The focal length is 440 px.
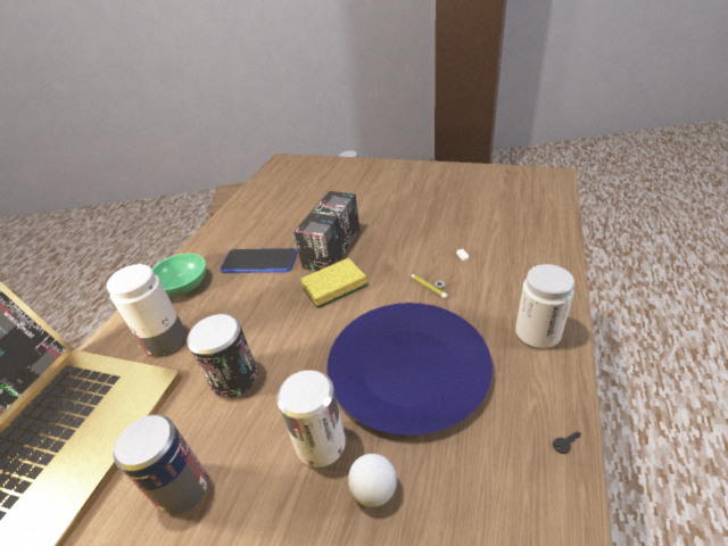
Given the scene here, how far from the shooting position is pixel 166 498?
506mm

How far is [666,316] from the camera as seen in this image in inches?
69.09

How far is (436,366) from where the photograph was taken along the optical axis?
2.177 feet

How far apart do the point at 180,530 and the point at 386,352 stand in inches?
13.99

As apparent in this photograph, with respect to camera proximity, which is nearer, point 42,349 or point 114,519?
point 114,519

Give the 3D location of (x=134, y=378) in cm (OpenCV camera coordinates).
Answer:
(-36.0, 16.5, 69.3)

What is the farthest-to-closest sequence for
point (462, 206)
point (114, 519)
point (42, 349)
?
point (462, 206), point (42, 349), point (114, 519)

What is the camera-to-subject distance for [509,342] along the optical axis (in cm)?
69.0

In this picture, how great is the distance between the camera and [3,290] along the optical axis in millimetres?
677

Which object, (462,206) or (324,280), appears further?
(462,206)

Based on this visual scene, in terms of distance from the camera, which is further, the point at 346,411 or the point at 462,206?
the point at 462,206

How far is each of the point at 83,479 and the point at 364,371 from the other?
39.6 centimetres

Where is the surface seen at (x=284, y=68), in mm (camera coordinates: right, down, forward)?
(-458, -1184, 2553)

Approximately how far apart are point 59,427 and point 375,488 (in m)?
0.475

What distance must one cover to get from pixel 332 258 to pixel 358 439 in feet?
1.228

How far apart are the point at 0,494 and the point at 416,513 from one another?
0.531 metres

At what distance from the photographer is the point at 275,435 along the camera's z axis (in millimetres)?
607

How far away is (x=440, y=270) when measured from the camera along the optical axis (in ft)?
2.755

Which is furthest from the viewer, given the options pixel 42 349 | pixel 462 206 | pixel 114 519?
pixel 462 206

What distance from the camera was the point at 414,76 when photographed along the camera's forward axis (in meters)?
2.657

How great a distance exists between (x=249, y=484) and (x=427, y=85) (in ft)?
8.594

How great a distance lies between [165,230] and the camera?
8.616 ft

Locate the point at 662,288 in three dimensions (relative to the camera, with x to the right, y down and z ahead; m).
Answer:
(1.271, 0.065, 1.875)
